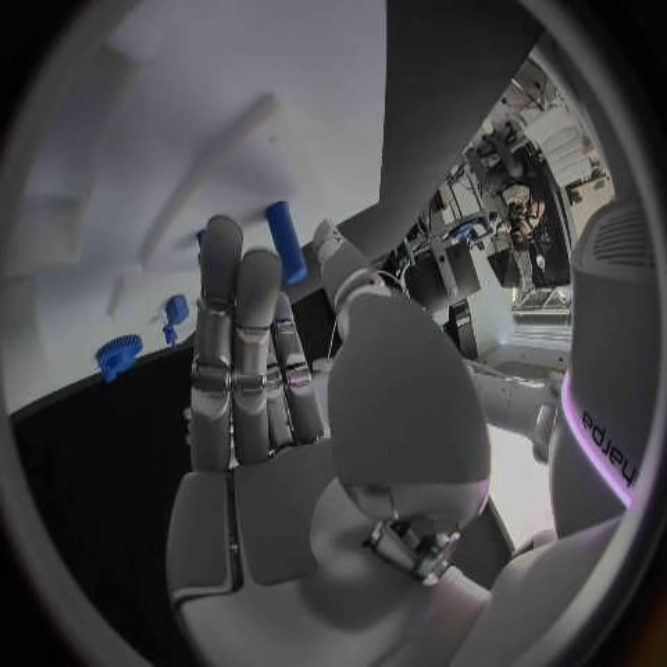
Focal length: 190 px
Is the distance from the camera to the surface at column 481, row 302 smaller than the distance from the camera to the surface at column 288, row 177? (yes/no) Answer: no
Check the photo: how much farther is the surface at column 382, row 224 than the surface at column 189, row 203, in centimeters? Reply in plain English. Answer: Behind the surface at column 189, row 203, at a greater camera distance, sits the surface at column 382, row 224, by 21.7 cm.
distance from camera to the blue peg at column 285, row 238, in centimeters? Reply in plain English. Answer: From the viewpoint of this photo, the blue peg at column 285, row 238 is 11.0 cm away.
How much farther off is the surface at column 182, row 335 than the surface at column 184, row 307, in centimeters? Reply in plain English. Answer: Taking the surface at column 184, row 307 as the reference, the surface at column 182, row 335 is farther away by 13.2 cm.
